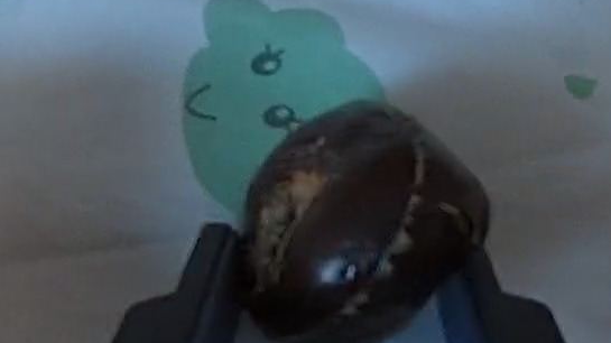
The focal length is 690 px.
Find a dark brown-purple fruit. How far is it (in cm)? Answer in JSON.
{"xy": [364, 237], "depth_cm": 9.6}
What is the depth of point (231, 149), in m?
0.14
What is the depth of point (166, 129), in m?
0.14
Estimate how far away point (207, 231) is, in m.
0.11
